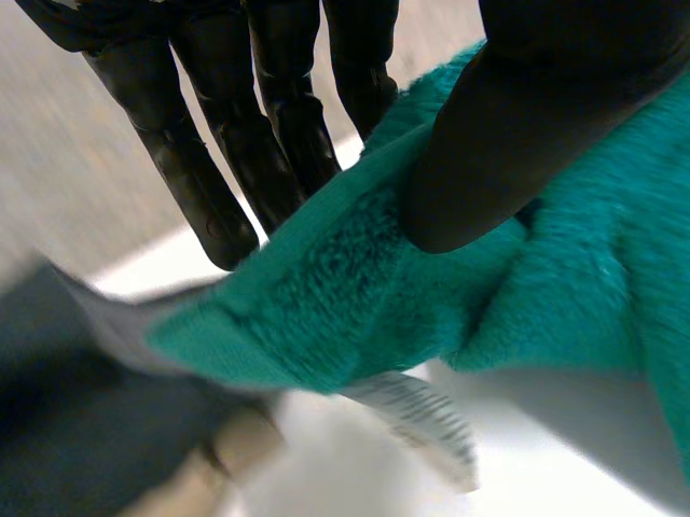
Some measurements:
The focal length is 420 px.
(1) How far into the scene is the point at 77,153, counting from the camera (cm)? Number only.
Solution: 57
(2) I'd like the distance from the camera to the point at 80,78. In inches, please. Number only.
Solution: 21
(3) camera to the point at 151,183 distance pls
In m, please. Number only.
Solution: 0.63
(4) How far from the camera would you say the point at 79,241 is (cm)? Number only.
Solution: 61
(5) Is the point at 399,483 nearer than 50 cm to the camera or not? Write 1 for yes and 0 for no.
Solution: 1
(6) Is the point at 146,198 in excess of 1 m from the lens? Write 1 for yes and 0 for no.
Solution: 0
